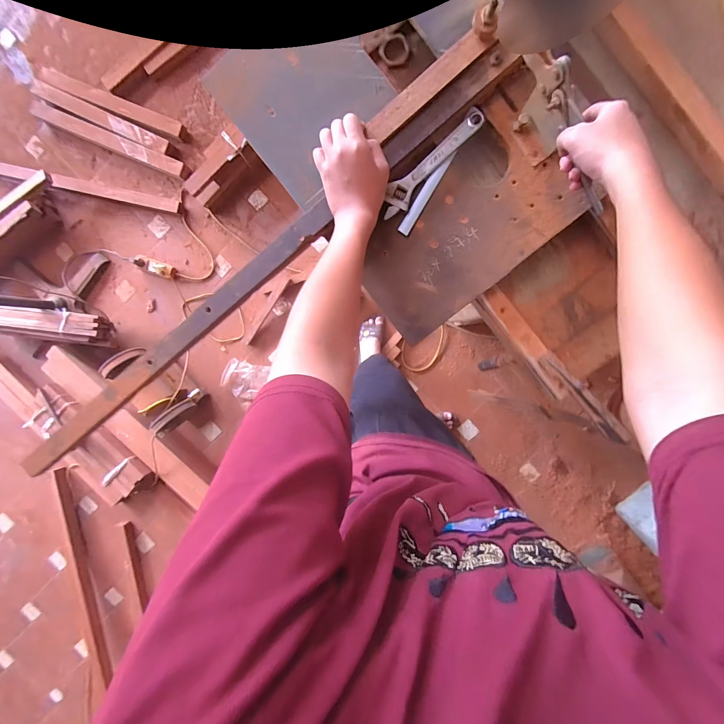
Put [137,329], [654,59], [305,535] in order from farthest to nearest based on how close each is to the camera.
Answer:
[137,329] > [654,59] > [305,535]

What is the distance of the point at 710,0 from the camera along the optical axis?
489 mm

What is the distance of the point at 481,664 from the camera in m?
0.142

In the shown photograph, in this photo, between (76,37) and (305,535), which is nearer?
(305,535)

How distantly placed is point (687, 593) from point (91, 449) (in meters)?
1.679

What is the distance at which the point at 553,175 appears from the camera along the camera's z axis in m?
0.460

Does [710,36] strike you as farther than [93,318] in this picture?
No

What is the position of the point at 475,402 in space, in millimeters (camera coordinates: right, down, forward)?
(465, 167, 1331)

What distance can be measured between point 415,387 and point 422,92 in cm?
103.0

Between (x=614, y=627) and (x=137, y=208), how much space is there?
6.070 feet

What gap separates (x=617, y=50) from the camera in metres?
0.482

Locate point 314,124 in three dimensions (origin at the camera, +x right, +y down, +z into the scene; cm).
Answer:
(-6.9, -34.8, 47.7)

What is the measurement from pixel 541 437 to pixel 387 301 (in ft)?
3.836

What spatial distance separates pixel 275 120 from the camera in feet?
1.560

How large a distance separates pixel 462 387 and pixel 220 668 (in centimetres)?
129.8

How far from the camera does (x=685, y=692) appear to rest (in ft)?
0.498

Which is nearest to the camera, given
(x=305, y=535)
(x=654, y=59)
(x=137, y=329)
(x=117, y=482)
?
(x=305, y=535)

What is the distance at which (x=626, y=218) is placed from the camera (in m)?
0.303

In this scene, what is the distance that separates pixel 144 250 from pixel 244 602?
1.660 meters

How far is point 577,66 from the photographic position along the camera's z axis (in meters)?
0.512

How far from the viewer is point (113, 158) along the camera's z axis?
1.385 m

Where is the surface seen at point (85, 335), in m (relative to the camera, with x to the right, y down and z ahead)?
(-1.103, -0.105, 1.295)

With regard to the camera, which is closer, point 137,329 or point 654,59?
point 654,59
